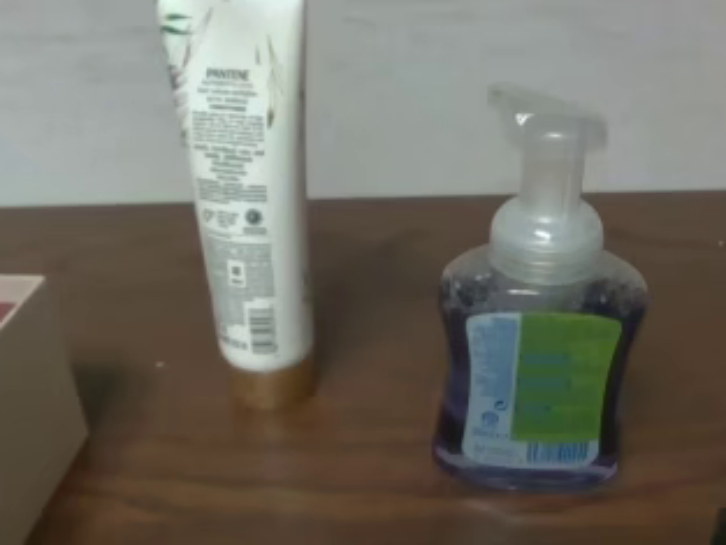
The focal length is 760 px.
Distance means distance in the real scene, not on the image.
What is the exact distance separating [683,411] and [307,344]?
19.0 centimetres

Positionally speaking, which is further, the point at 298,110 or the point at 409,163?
the point at 409,163

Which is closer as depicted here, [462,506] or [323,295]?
[462,506]

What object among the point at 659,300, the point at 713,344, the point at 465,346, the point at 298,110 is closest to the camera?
the point at 465,346

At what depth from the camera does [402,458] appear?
0.354 metres

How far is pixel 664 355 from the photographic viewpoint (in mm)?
418

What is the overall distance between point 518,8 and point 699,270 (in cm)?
22.5

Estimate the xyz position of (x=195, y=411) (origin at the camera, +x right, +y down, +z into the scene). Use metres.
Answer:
(-0.087, 0.073, 0.388)

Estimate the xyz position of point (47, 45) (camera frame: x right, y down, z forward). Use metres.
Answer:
(-0.244, -0.175, 0.573)

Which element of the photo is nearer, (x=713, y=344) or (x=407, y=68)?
(x=713, y=344)

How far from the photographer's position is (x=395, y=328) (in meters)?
0.453

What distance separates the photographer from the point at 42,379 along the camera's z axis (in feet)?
1.093

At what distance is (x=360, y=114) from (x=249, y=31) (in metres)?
0.291

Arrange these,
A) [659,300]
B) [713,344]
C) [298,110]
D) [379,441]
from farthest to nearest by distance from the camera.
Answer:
[659,300] > [713,344] > [379,441] > [298,110]

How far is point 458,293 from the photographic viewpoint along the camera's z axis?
0.994 ft

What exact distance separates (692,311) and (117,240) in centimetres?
40.7

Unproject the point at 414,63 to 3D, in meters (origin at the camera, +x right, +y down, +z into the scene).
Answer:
(0.038, -0.158, 0.575)

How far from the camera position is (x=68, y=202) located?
2.092 ft

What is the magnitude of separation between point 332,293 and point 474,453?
18.9 cm

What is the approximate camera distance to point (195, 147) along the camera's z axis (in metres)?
0.337

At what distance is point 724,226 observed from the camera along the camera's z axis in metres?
0.558

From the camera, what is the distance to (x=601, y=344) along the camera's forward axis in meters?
0.290

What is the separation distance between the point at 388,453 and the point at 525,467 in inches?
2.61
